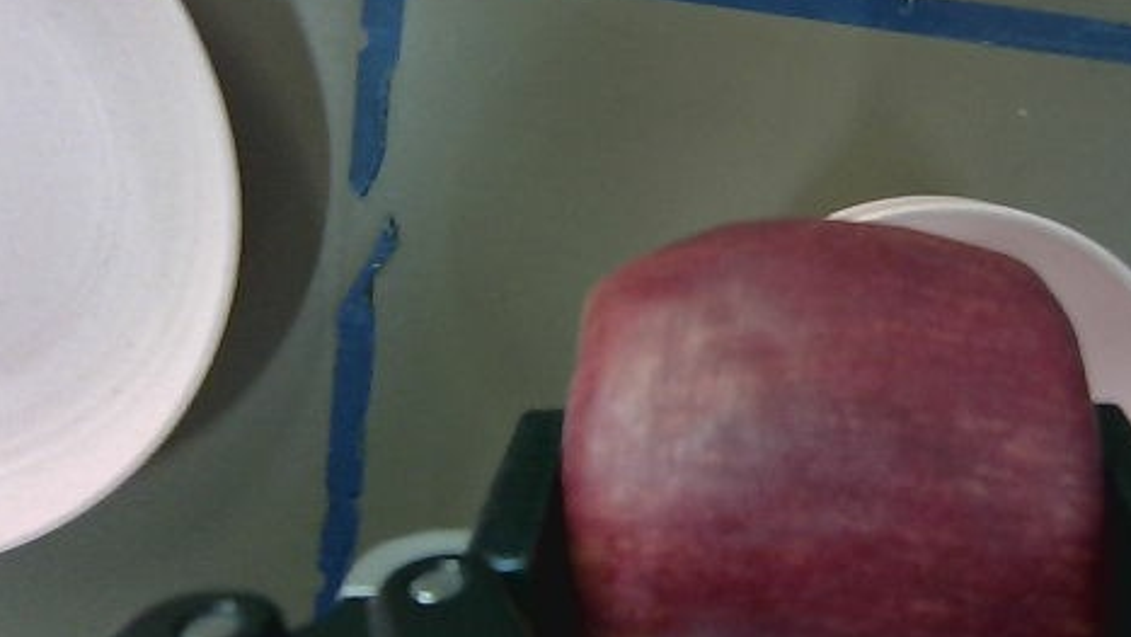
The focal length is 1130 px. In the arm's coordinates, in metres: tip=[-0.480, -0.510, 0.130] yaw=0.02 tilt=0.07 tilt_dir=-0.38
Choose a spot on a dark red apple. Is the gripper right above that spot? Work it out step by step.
Dark red apple: at (831, 475)
Going straight down, the gripper lands at: (818, 467)
Error right in the image ≈ -0.003 m
Error up in the image ≈ 0.016 m
Image right, in the arm's axes = (cos(yaw), sin(yaw)) = (cos(0.02), sin(0.02)) = (1.000, 0.020)
Image up, in the arm's axes = (-sin(yaw), cos(yaw)) = (-0.020, 1.000)
Move = error right · image right + error up · image up = -0.003 · (1.000, 0.020) + 0.016 · (-0.020, 1.000) = (-0.003, 0.016) m
Target = tip + move = (-0.480, -0.510) + (-0.003, 0.016) = (-0.483, -0.494) m
Length of the move = √((-0.003)² + 0.016²) = 0.016 m
Lined up (within 0.02 m)? 0.016 < 0.02, so yes
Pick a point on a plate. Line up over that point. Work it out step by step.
Plate: at (90, 194)
Going straight down, the gripper lands at: (818, 467)
Error right in the image ≈ -0.164 m
Error up in the image ≈ 0.013 m
Image right, in the arm's axes = (cos(yaw), sin(yaw)) = (cos(0.02), sin(0.02)) = (1.000, 0.020)
Image up, in the arm's axes = (-sin(yaw), cos(yaw)) = (-0.020, 1.000)
Move = error right · image right + error up · image up = -0.164 · (1.000, 0.020) + 0.013 · (-0.020, 1.000) = (-0.164, 0.010) m
Target = tip + move = (-0.480, -0.510) + (-0.164, 0.010) = (-0.644, -0.500) m
Length of the move = √((-0.164)² + 0.010²) = 0.164 m
Already lined up (within 0.02 m)? 0.164 ≥ 0.02, so no
